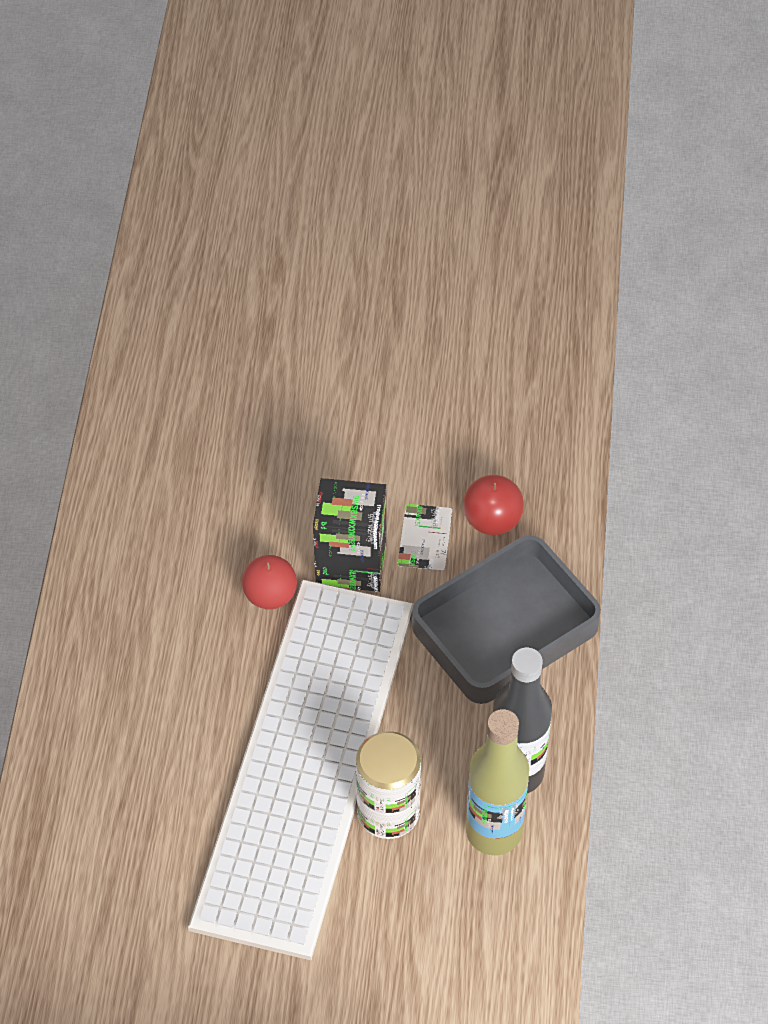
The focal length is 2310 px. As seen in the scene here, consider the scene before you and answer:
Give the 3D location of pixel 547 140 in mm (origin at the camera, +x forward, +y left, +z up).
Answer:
(2980, -211, 480)

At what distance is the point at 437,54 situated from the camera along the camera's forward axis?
10.065ft

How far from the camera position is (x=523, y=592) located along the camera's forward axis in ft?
8.498

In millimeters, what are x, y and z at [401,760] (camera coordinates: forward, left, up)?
(2337, -18, -252)

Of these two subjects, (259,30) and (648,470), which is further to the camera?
(648,470)

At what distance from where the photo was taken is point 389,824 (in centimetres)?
238.9

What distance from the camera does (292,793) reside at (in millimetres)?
2434

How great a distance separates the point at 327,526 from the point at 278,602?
11.4 centimetres

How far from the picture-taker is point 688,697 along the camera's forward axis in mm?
3397

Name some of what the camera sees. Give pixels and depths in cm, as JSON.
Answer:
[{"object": "keyboard", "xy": [302, 771], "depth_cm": 245.2}, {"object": "tray", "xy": [504, 616], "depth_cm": 257.2}]

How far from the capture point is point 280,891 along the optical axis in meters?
2.371

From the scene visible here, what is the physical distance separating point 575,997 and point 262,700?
46.7 cm

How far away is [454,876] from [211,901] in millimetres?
253

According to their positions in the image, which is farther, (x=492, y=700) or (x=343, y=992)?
(x=492, y=700)

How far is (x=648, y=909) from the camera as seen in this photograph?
10.525ft

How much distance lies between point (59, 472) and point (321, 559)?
1.167 metres

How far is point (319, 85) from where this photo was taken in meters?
3.036

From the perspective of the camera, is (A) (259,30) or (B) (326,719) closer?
(B) (326,719)
